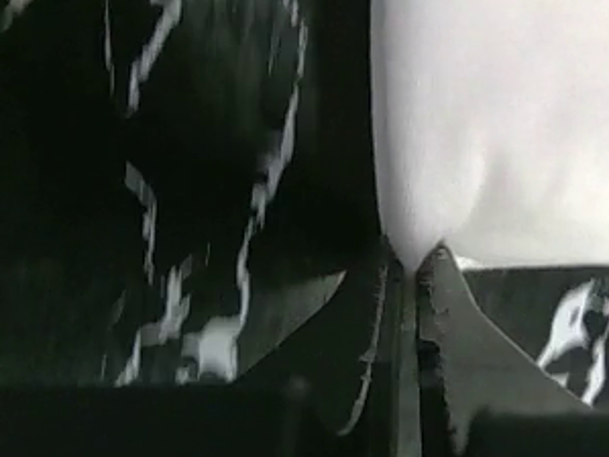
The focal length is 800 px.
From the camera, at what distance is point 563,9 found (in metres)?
0.138

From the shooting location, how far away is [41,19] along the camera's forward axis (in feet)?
0.375

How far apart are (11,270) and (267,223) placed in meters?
0.041

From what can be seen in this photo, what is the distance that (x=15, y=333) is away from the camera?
133mm

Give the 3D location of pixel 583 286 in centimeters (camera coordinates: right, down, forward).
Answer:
(6.6, 1.4, 18.2)

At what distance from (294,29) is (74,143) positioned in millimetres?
38

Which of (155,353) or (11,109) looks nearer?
(11,109)

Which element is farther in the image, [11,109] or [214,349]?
[214,349]

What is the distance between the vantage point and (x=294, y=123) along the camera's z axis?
13.6 centimetres

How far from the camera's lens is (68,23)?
4.57 inches

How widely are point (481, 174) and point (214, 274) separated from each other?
0.168ft

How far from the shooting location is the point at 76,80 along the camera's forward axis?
120mm

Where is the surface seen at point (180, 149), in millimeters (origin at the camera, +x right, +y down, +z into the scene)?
(-19, -13, 130)

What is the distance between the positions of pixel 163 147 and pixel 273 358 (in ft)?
0.157

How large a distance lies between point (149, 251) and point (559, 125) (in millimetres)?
78

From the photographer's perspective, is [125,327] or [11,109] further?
[125,327]

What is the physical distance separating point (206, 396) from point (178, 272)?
0.343 ft

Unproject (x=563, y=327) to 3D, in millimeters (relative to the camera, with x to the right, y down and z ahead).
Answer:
(62, 24, 185)

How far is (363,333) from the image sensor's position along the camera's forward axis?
0.329 ft

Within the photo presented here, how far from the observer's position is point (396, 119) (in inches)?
5.42

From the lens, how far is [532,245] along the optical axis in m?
0.157
